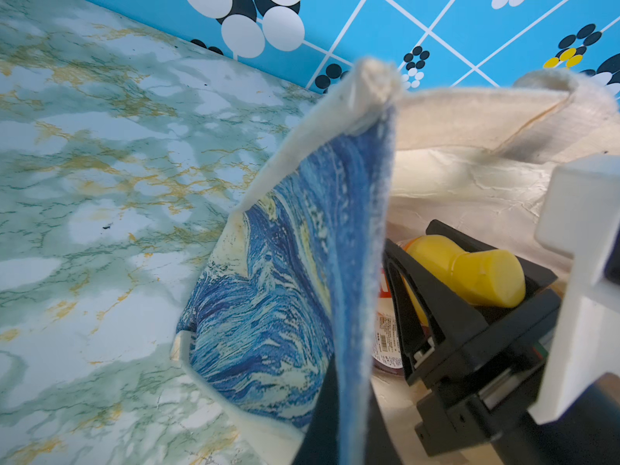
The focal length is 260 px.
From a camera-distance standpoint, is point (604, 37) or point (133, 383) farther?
point (604, 37)

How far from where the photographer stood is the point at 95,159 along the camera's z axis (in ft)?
0.91

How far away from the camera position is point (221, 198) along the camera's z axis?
12.41 inches

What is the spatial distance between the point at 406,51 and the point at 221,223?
0.35m

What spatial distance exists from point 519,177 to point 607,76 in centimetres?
53.5

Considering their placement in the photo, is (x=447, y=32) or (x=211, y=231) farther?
(x=447, y=32)

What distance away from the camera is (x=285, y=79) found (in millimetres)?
407

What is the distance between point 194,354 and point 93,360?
0.07m

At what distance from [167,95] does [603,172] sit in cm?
38.4

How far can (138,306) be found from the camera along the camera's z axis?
262 mm

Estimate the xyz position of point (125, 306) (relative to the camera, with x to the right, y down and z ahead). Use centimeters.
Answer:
(-16.2, 6.1, 25.8)

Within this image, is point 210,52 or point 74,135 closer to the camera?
point 74,135

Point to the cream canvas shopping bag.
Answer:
(278, 302)

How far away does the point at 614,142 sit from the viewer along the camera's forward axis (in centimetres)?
10.3

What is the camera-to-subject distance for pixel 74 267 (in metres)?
0.25

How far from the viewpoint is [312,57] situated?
378 mm

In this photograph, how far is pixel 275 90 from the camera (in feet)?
1.28

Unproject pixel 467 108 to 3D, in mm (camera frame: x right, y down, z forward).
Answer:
(51, -37, 77)
